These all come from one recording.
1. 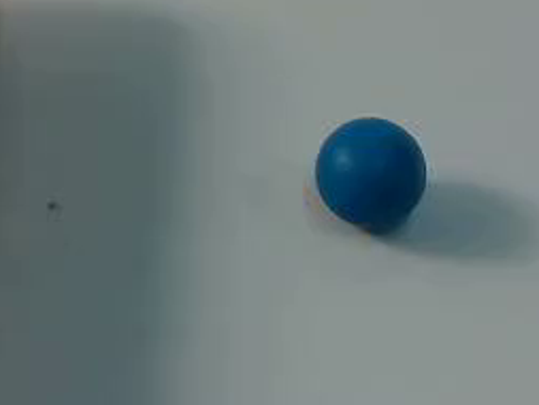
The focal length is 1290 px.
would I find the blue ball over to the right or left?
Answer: right
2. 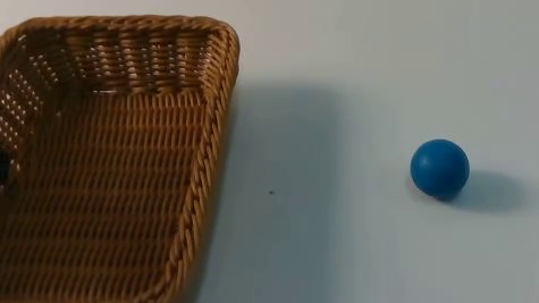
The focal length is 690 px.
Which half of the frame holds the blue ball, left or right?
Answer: right
